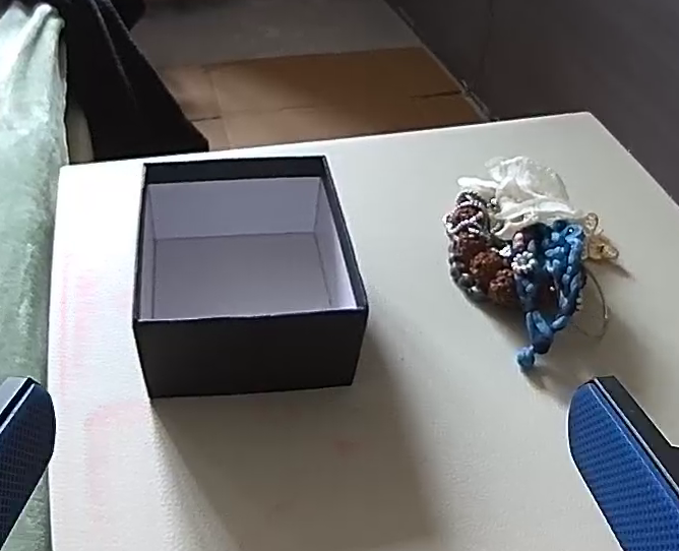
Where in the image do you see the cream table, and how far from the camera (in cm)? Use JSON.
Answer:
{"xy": [355, 509], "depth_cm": 26.2}

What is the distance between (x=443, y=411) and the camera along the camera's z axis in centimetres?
30.2

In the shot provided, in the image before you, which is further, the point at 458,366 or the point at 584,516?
the point at 458,366

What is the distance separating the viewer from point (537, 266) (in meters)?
0.33

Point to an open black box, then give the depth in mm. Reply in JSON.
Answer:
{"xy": [247, 270], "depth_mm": 351}

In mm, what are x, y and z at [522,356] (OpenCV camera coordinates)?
(96, 44, 319)

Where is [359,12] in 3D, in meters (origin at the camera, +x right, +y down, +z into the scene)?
(0.059, -0.715, 1.606)

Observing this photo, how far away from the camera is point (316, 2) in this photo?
1629 millimetres

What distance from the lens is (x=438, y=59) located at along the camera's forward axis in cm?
144.6

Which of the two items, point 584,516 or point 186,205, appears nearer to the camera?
point 584,516

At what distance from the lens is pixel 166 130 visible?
3.069 ft

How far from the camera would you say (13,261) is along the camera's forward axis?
0.35 meters

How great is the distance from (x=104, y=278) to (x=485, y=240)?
0.718ft

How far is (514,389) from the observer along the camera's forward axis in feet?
1.03

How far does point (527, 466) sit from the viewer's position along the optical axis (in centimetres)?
28.2

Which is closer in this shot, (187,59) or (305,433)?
(305,433)

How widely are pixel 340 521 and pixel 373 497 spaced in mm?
19

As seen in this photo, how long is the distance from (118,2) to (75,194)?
2.849 feet
